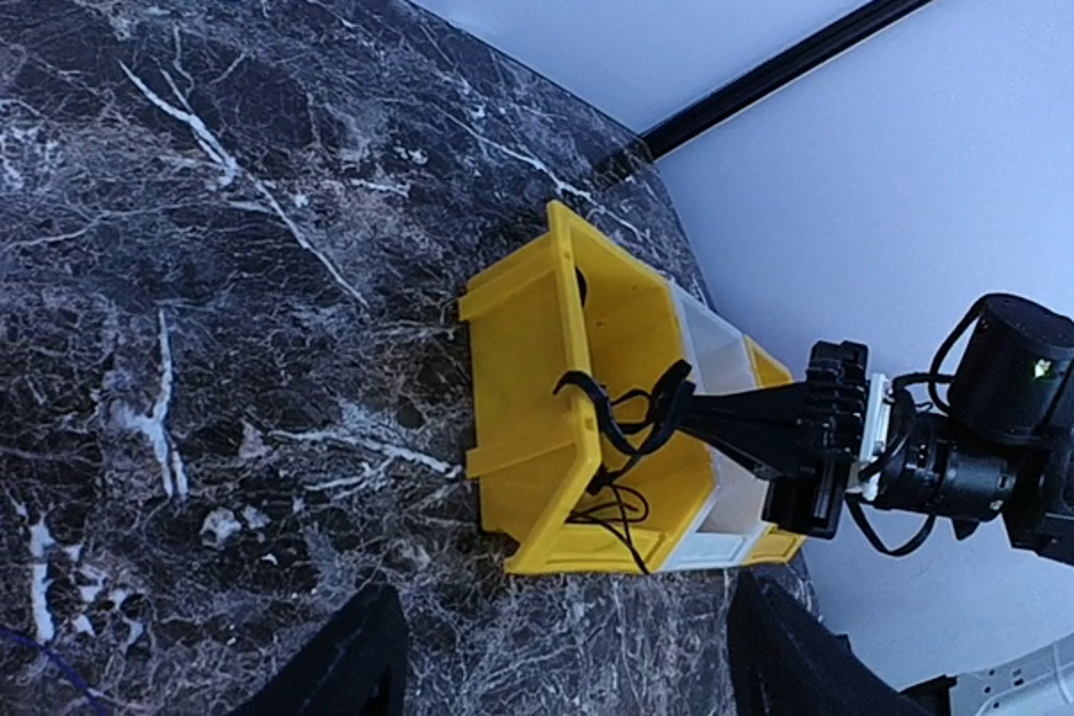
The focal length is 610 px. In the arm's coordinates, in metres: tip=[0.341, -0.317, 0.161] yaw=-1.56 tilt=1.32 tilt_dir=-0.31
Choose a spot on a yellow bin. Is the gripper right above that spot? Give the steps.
Yellow bin: pixel (567, 301)
Going straight down, the gripper lands at: (225, 644)
Error right in the picture ~ 0.091 m
Error up in the picture ~ 0.173 m
Picture right, in the arm's axes = (cos(yaw), sin(yaw)) = (cos(-1.56), sin(-1.56)) = (0.011, -1.000)
Picture up, in the arm's axes = (-sin(yaw), cos(yaw)) = (1.000, 0.011)
Move = error right * picture right + error up * picture up = 0.091 * (0.011, -1.000) + 0.173 * (1.000, 0.011) = (0.174, -0.089) m
Target = tip + move = (0.341, -0.317) + (0.174, -0.089) = (0.515, -0.406) m
Length of the move = sqrt(0.174**2 + (-0.089)**2) = 0.195 m
Lined up (within 0.02 m)? 0.195 >= 0.02, so no
